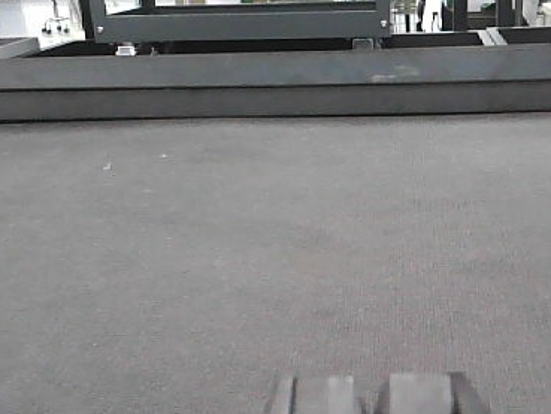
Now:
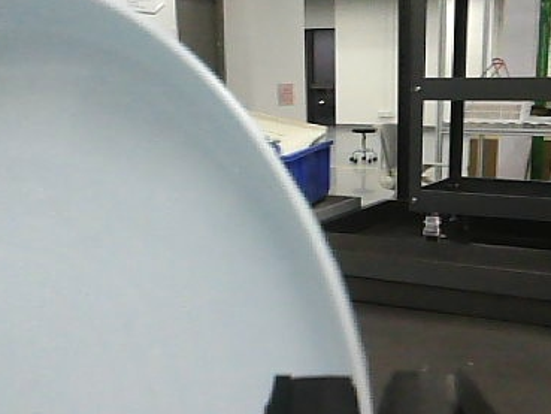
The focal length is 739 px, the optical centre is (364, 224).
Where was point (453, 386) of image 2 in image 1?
on the gripper
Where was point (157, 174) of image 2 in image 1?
out of view
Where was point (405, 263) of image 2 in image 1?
[80, 67]
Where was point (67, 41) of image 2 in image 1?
out of view
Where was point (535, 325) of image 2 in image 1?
[239, 119]
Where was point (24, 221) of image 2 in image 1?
out of view
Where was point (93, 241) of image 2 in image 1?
out of view
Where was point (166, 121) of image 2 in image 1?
out of view
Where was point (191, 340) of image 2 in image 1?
out of view
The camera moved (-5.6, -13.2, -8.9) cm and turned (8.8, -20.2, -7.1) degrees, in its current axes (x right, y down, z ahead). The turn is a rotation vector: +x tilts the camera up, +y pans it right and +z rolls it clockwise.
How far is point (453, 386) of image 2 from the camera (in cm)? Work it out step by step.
Same point in image 1: it moves with the camera, so can't triangulate
Depth ≈ 10.5 cm
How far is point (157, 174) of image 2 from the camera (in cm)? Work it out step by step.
Same point in image 1: out of view, so can't triangulate
Depth ≈ 14.6 cm
